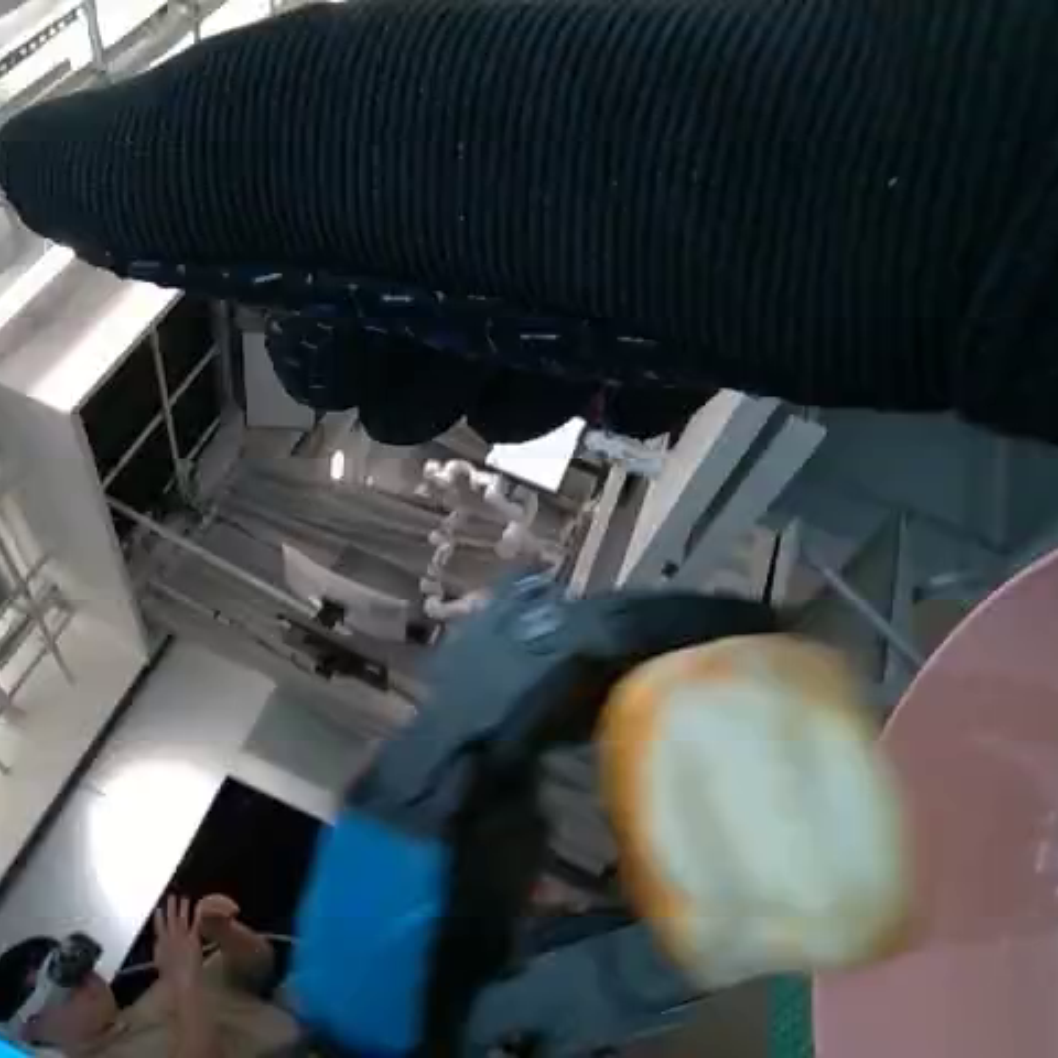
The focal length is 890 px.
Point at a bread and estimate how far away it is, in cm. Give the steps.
Position in the image: (746, 770)
Opposite edges: (720, 642), (788, 970)
Apparent size = sqrt((788 - 720)^2 + (970 - 642)^2) = 335 px
Real size ≈ 4.5 cm
Depth = focal length * real size / apparent size = 890 * 4.5 / 335 = 12.0 cm
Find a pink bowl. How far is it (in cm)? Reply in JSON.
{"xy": [1028, 970], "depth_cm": 22.6}
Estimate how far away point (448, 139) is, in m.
0.08
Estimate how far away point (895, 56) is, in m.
0.07
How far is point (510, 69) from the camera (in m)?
0.08
